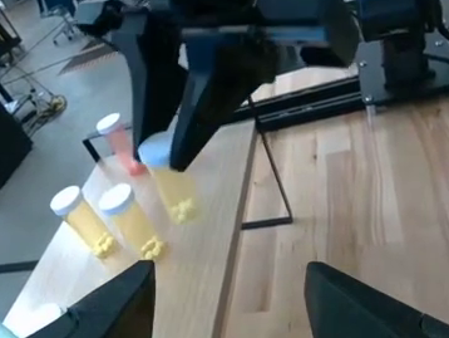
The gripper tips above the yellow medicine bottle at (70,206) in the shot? no
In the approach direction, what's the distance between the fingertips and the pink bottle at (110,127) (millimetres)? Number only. 299
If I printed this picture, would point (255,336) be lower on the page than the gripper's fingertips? yes
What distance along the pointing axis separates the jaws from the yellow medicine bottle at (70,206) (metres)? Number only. 0.197
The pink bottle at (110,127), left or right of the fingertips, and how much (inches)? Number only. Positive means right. -3.9
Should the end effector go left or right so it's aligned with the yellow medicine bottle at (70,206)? left
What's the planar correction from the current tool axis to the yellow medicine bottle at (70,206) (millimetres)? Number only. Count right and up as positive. [-111, -48]
